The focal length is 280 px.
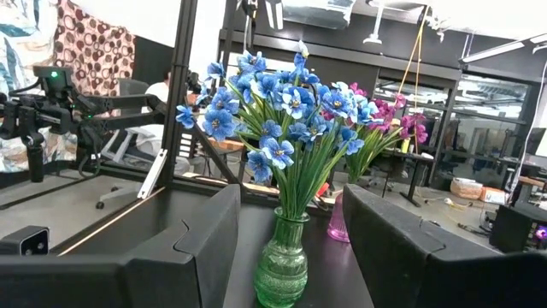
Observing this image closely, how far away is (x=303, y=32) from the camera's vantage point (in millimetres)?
4638

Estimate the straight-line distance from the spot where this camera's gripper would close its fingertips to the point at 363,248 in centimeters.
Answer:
3.1

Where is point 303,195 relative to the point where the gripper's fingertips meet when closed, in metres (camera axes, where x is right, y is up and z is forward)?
(0.029, -0.037, 0.240)

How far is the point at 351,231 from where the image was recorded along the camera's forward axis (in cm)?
9.7

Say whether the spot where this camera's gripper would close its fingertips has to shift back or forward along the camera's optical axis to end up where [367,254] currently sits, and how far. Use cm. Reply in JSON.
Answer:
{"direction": "back", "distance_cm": 2.3}

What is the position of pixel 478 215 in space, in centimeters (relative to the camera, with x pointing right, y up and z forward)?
(314.3, -98.0, 418.2)

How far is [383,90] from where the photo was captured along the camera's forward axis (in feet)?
15.519

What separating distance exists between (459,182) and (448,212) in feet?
3.949

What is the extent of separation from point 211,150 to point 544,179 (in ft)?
12.361

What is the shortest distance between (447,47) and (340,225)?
503.5cm

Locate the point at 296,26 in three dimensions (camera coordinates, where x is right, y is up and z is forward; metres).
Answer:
(0.404, 2.078, 4.642)

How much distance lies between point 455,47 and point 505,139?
182.3 centimetres

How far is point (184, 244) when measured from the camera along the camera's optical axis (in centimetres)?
6.2

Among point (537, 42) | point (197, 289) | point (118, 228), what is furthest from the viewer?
point (537, 42)

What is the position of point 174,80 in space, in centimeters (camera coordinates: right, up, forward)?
(-26.5, 19.0, 75.3)

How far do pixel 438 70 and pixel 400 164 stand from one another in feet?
5.560

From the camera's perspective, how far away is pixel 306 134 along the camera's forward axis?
314 millimetres

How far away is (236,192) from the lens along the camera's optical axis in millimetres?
97

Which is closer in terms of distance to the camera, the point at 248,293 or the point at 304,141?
the point at 304,141

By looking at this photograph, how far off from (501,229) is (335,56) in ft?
10.743

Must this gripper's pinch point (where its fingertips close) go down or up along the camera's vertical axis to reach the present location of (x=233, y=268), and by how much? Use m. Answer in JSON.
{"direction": "down", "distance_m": 0.172}

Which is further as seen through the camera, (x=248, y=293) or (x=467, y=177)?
(x=467, y=177)

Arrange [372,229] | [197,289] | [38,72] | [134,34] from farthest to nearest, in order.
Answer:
[134,34]
[38,72]
[372,229]
[197,289]

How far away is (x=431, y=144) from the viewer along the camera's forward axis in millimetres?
4913

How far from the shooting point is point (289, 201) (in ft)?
1.159

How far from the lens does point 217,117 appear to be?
331 millimetres
